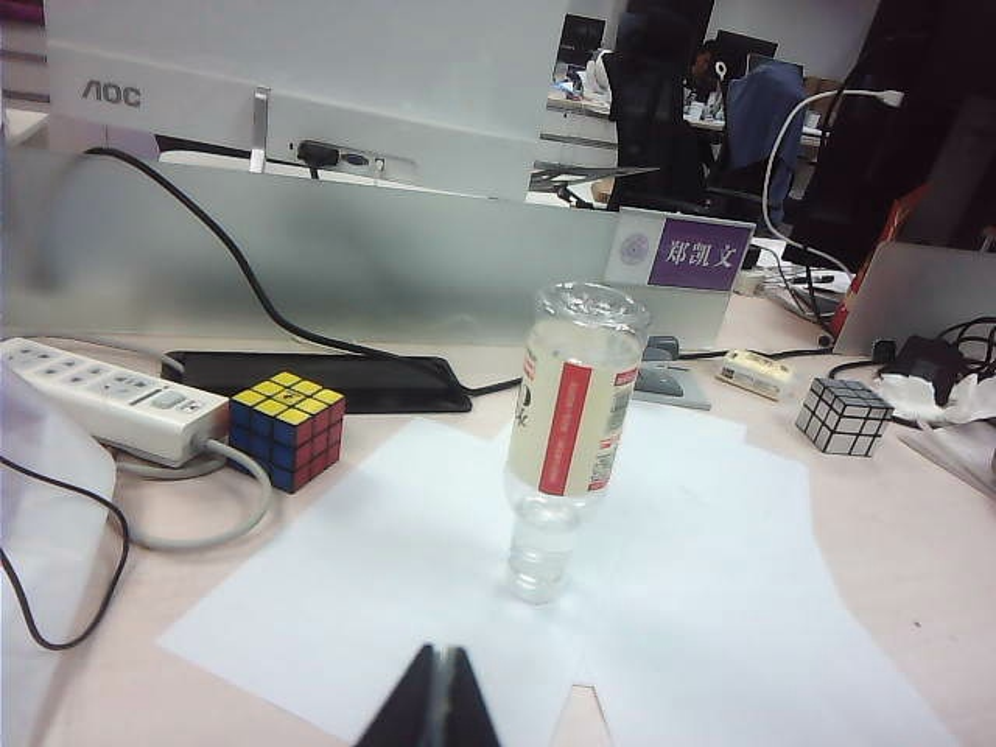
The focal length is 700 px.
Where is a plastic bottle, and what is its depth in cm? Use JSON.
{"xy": [585, 341], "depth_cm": 36.3}
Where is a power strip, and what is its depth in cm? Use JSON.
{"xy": [157, 419], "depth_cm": 48.2}
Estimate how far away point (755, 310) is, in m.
1.11
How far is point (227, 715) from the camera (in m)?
0.35
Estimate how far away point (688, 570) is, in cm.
51.1
